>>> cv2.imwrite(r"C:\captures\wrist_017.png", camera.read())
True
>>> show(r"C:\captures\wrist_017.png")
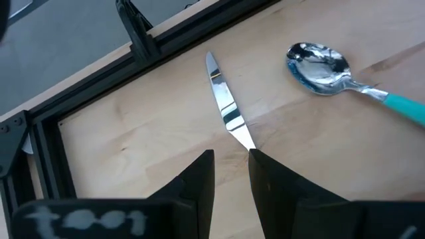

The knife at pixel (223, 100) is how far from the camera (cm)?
around 21.0 cm
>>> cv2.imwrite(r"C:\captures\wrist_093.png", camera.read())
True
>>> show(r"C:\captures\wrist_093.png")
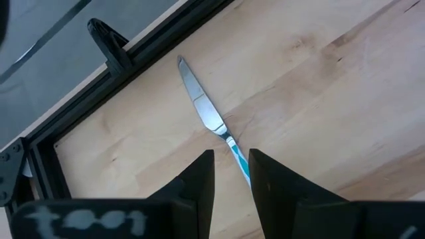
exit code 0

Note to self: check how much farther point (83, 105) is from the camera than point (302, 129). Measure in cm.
around 6.0 cm
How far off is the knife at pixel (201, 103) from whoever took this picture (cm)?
around 21.6 cm
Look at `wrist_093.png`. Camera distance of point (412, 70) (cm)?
around 16.6 cm
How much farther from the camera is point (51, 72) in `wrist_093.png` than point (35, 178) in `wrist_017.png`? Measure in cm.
133.4 cm
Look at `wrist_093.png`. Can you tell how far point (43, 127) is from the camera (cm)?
around 25.8 cm
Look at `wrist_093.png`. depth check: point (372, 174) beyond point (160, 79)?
nope
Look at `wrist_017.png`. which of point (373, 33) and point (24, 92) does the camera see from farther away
point (24, 92)
